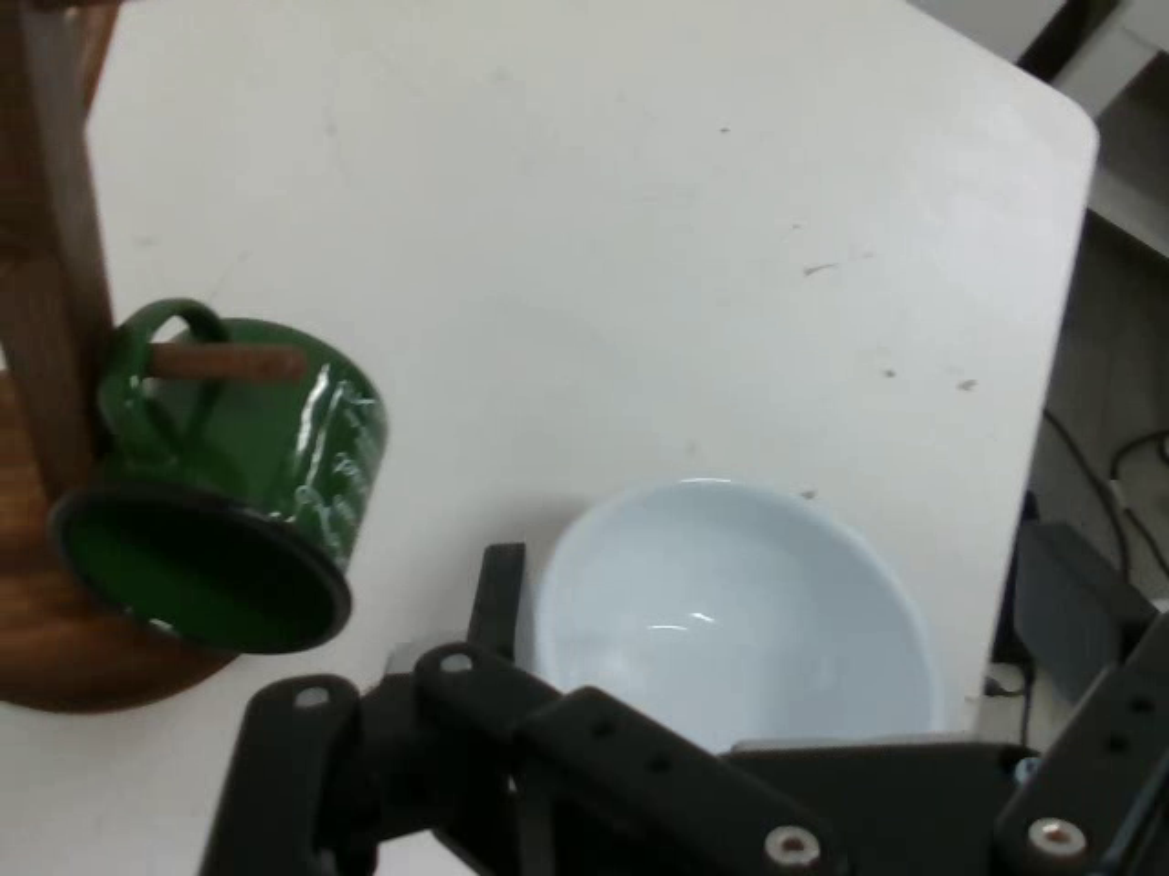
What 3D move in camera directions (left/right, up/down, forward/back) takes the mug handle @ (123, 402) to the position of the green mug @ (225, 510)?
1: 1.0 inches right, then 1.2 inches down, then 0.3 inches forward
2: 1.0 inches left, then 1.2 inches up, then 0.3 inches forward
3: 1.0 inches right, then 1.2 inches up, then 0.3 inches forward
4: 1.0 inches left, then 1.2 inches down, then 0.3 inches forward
1
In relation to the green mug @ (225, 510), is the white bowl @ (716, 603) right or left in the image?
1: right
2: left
1
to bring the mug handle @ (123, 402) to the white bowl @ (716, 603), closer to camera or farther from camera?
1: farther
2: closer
1
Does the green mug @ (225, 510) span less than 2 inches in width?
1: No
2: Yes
1
